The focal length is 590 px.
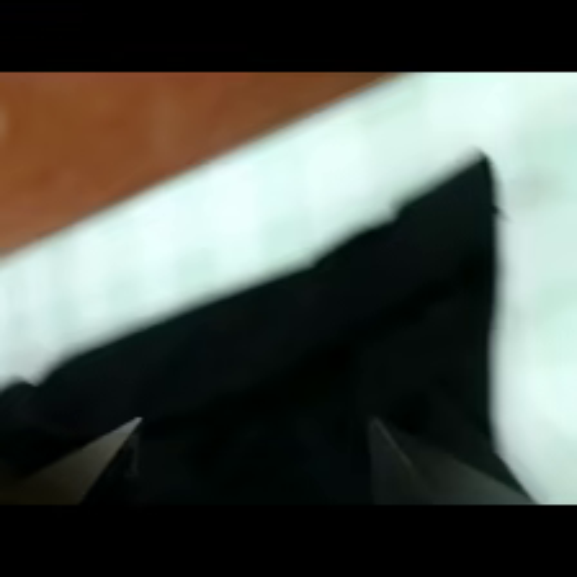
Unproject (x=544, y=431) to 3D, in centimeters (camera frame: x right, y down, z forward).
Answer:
(13.6, 5.1, 27.4)

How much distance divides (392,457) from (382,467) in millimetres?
11

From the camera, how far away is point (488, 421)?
28.8 centimetres

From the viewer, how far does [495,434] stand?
0.286 meters

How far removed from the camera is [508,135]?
0.941ft

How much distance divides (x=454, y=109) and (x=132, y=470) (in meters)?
0.241

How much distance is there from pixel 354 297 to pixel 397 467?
0.161 meters

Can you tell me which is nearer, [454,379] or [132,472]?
[132,472]

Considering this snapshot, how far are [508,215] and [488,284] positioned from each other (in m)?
0.034

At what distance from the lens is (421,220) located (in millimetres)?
307

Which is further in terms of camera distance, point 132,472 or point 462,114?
point 462,114

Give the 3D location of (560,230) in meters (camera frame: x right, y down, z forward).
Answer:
(0.142, -0.041, 0.272)

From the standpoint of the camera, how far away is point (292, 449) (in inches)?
13.59

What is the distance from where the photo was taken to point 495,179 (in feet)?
0.947

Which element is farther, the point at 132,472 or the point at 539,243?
the point at 539,243

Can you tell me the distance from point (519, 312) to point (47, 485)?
229mm

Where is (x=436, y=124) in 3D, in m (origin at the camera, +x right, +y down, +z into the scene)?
(0.097, -0.102, 0.309)

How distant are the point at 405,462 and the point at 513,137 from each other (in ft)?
0.645

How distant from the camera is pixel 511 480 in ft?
0.916

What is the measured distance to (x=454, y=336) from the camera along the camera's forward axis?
300 millimetres

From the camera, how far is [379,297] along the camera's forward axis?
311mm
